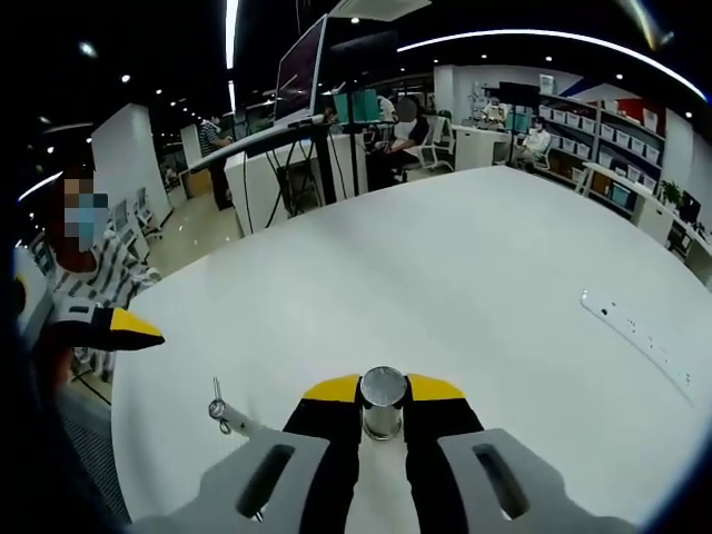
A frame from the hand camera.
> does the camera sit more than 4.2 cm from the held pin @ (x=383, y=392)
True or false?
True
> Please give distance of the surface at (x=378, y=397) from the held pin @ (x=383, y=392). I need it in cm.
~0.3 cm
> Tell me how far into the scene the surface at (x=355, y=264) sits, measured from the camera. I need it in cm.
~29.4 cm
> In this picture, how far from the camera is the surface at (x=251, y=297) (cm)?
~25.6 cm
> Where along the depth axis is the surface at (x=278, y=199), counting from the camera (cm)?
~163.4 cm
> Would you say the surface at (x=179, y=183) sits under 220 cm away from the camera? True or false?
False
